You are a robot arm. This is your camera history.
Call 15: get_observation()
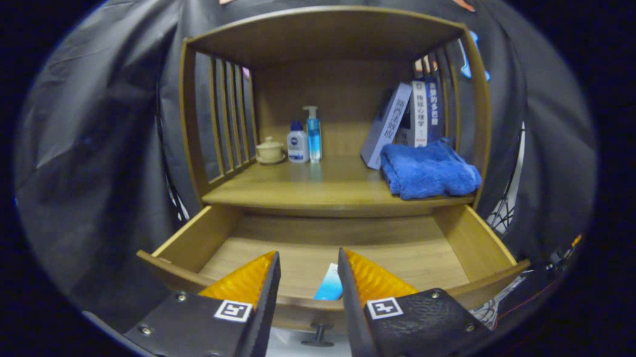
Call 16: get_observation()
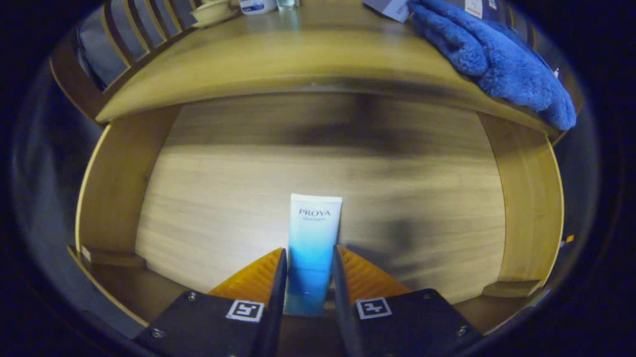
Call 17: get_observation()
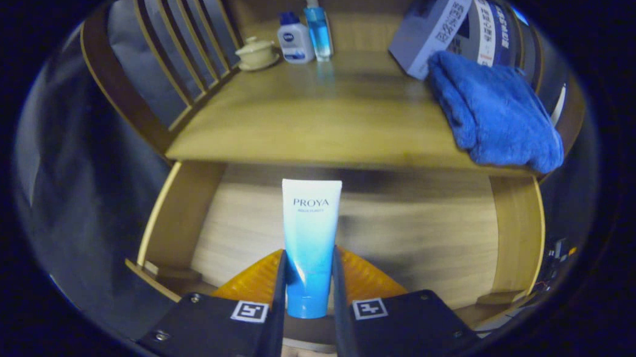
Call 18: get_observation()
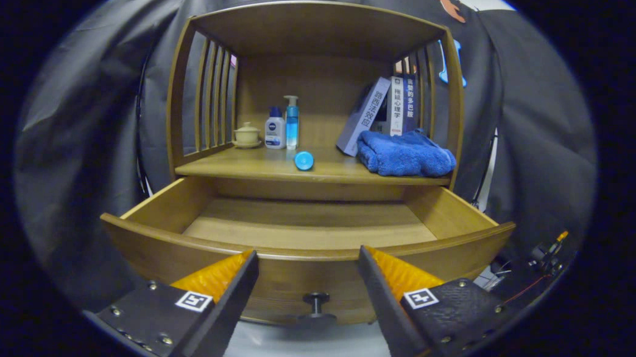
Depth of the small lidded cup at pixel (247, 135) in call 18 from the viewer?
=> 0.542 metres
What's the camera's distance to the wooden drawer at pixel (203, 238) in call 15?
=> 0.312 metres
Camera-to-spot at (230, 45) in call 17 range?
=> 0.318 metres
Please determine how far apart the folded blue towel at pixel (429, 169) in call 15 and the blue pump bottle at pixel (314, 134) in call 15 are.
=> 0.362 metres
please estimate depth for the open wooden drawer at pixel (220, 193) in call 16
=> 0.195 metres
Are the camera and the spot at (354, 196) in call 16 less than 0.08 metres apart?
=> no
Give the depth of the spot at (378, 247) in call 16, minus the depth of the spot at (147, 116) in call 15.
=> -0.347 metres
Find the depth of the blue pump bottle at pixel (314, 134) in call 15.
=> 0.568 metres
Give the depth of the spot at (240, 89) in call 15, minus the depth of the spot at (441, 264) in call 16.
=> 0.344 metres
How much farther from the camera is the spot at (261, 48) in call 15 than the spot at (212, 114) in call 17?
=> 0.131 metres
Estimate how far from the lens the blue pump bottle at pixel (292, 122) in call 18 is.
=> 0.566 metres
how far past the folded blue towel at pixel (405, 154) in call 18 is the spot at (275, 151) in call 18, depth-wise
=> 0.226 metres
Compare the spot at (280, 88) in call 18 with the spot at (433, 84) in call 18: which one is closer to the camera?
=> the spot at (433, 84) in call 18
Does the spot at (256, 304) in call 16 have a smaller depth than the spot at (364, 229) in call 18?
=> yes
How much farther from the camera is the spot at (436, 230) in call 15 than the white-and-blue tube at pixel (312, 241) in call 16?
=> 0.220 metres
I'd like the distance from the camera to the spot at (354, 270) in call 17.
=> 0.107 metres
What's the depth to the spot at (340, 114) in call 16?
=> 0.223 metres
